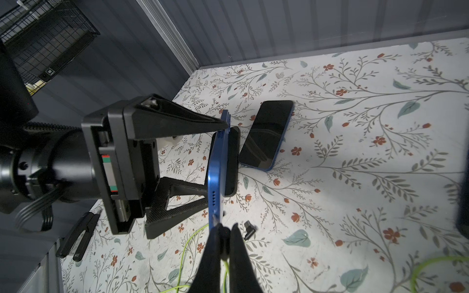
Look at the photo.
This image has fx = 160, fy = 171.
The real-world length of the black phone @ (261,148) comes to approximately 146 mm.
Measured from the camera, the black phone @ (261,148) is 307 mm away.
